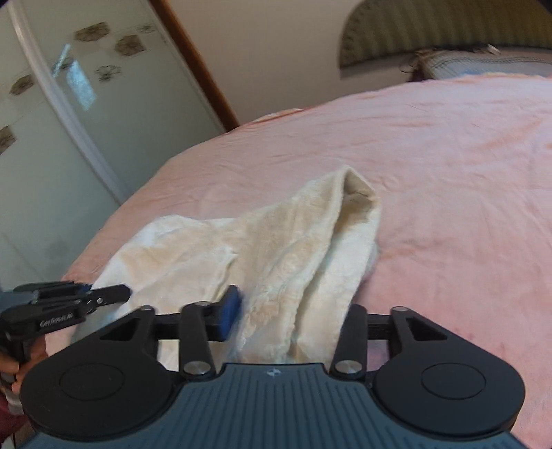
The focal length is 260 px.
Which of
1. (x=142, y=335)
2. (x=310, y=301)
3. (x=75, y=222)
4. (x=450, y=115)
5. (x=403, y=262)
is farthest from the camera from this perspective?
(x=75, y=222)

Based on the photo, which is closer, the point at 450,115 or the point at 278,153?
the point at 450,115

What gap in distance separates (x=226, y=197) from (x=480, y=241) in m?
0.335

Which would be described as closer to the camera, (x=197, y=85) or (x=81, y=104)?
(x=81, y=104)

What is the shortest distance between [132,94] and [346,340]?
54.49 inches

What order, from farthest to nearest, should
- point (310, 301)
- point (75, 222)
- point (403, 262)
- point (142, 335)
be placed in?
point (75, 222), point (403, 262), point (310, 301), point (142, 335)

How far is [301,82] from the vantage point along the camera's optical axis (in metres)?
1.203

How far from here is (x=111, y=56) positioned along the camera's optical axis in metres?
0.869

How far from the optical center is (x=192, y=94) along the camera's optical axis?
133.9 centimetres

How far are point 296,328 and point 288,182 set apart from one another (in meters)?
0.252

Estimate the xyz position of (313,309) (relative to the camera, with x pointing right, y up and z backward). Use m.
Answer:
(0.016, -0.032, -0.105)

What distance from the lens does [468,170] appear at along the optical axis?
0.196m

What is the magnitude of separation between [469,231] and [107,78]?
139.6 centimetres

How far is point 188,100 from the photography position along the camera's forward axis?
1.313m

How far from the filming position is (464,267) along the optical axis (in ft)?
0.462

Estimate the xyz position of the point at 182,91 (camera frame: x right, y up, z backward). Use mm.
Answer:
(-533, 831, -1273)

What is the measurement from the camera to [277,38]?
3.468 feet

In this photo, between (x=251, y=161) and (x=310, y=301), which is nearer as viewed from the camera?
(x=310, y=301)

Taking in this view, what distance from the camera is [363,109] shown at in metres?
0.407

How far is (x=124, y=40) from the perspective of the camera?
911 mm

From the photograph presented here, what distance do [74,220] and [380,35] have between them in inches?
59.07

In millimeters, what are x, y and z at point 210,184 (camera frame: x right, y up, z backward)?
(-114, 90, -454)

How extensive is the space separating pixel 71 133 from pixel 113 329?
1.108 m
